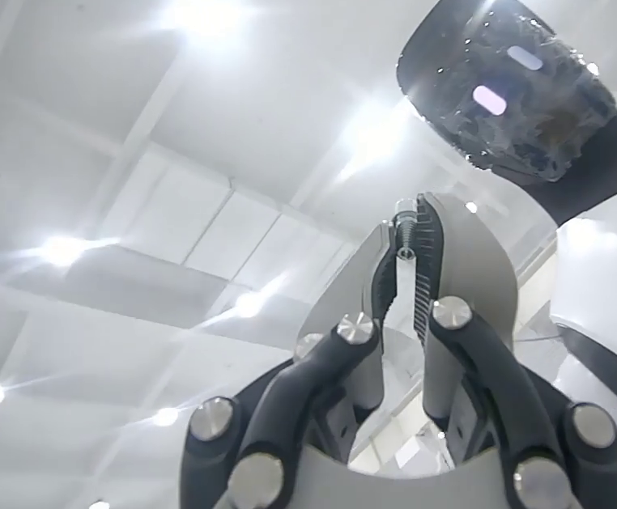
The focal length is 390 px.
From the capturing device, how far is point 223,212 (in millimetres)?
4238

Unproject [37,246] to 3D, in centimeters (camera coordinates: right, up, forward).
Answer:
(-274.5, 9.5, 448.7)

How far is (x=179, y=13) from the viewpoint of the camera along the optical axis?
327.2cm

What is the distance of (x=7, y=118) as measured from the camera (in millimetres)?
3715

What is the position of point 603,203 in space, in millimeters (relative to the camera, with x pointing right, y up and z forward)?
(241, 40, 273)

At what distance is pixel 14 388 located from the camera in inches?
194.08

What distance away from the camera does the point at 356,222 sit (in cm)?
448.8

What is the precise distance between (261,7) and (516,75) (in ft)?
10.870

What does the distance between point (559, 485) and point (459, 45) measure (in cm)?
38.9

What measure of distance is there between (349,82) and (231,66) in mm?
1029

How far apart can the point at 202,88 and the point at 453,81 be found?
353.3cm

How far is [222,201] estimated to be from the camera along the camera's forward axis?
4196 mm

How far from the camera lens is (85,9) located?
323.5cm

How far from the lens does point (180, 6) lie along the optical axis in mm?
3235

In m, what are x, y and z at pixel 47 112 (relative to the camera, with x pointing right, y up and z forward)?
(-2.290, 1.263, 3.731)

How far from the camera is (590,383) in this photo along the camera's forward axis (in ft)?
0.881

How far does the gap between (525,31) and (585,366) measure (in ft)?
0.991
